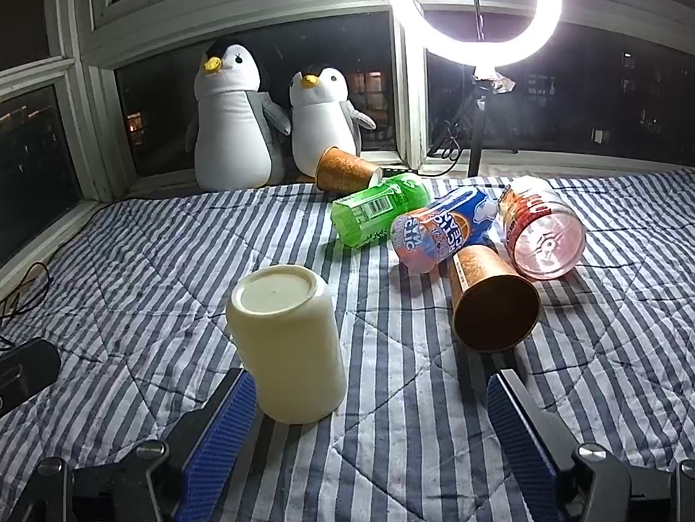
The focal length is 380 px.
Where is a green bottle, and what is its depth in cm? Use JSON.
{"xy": [362, 216], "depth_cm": 44.2}
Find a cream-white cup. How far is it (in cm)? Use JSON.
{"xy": [280, 312], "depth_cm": 22.6}
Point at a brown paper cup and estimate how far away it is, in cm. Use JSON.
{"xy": [497, 306], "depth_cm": 32.4}
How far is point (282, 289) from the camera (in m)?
0.250
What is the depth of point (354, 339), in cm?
33.9
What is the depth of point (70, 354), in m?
0.327
